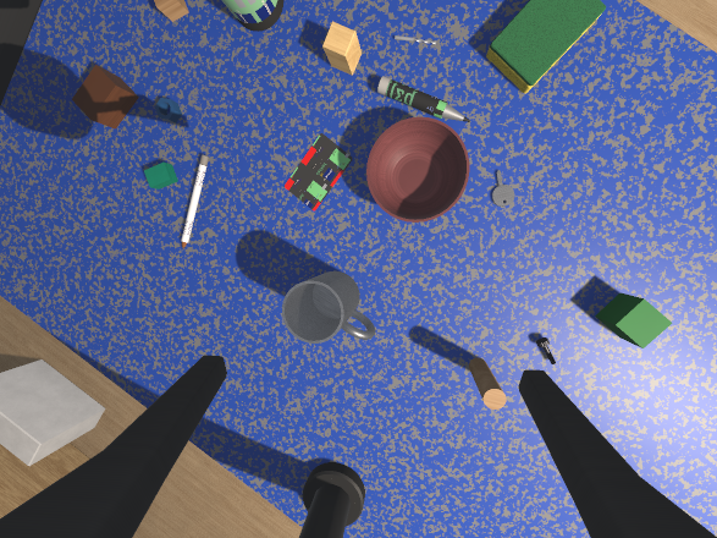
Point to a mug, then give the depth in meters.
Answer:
[323,308], 0.426 meters

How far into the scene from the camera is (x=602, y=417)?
37.9 cm

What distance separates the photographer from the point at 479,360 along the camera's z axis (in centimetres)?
39.1

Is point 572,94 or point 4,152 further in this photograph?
point 4,152

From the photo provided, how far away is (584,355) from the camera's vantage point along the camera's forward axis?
37.6 centimetres

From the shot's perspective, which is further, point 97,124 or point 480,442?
point 97,124

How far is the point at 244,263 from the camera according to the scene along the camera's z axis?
444mm

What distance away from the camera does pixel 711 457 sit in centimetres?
36.1

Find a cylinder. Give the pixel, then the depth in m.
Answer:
(487, 384), 0.327 m

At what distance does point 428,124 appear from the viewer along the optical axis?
34.7cm

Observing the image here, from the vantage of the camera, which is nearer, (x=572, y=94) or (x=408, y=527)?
(x=572, y=94)

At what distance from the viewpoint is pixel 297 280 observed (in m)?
0.433

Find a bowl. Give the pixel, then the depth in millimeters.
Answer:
[418, 169], 387 millimeters

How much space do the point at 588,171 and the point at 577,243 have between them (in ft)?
0.279

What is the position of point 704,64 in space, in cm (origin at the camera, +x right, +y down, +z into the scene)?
(37.8, -22.3, 32.7)

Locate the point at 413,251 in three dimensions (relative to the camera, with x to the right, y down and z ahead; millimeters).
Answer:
(72, -23, 401)

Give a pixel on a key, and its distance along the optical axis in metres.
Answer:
(502, 192), 0.372 metres

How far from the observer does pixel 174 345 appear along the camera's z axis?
47.7cm

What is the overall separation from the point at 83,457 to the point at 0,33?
67.96 inches

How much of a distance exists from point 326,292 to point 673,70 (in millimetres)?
475

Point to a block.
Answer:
(633, 319)

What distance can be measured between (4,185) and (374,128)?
575mm

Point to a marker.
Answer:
[418, 99]
